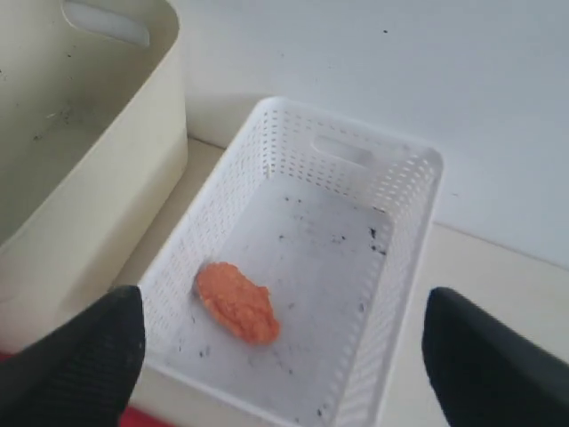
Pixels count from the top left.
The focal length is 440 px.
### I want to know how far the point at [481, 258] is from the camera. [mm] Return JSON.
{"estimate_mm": 373}

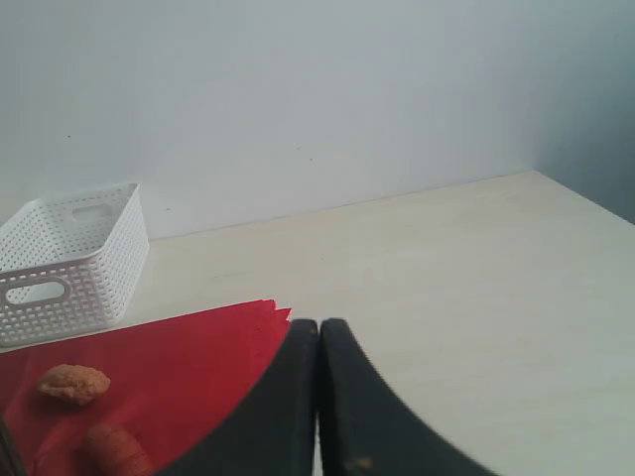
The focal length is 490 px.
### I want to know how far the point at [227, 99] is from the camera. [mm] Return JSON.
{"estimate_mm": 636}

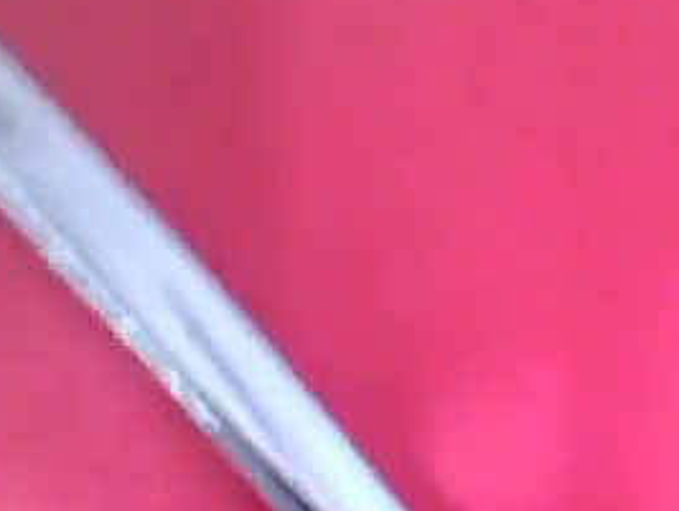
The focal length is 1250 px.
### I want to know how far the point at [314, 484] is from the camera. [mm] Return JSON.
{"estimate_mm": 115}

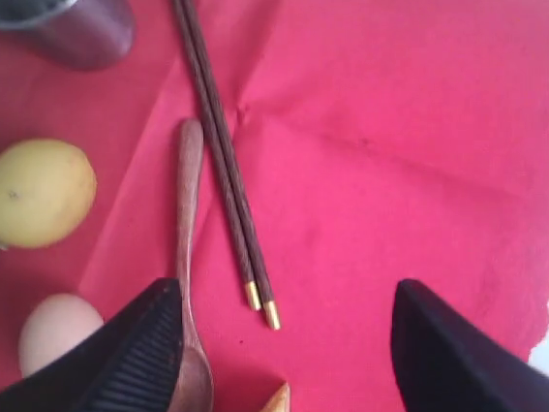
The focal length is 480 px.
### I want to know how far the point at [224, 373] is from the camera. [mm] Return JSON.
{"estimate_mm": 269}

